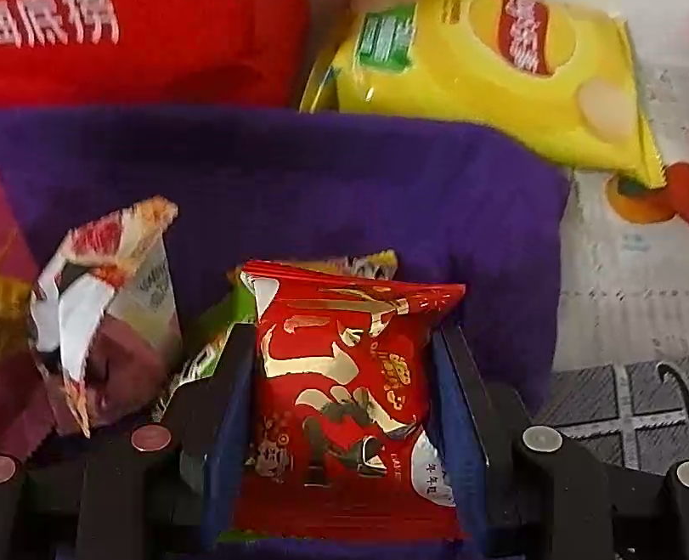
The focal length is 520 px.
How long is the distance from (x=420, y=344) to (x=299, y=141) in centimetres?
14.9

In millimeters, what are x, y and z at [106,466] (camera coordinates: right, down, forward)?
(-35, 29, 70)

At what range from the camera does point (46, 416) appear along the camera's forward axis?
0.603ft

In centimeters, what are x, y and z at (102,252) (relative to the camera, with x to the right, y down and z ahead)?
(-7.0, -0.6, 14.1)

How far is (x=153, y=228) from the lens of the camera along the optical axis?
0.148 meters

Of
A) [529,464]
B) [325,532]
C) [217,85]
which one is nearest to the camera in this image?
[529,464]

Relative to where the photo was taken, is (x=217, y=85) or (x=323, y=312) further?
(x=217, y=85)

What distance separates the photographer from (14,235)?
18.4cm

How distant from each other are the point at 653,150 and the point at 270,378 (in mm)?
235

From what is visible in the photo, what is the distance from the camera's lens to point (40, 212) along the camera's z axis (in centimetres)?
24.5

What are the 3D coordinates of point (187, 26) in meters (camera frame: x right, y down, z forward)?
(-0.067, -0.104, 0.193)

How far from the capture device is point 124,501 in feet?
0.210

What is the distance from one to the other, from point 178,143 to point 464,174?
137 millimetres

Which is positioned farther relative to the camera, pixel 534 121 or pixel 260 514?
pixel 534 121

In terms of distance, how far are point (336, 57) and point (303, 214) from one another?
0.077 meters

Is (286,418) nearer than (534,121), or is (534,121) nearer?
(286,418)

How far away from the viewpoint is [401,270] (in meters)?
0.222

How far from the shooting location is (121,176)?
250 mm

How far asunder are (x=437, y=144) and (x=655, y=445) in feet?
0.529

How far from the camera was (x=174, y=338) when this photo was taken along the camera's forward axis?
0.162 metres

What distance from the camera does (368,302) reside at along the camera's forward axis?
0.112 metres

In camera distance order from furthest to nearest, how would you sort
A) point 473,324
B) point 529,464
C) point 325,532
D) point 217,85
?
point 217,85
point 473,324
point 325,532
point 529,464

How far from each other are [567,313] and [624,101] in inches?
4.69
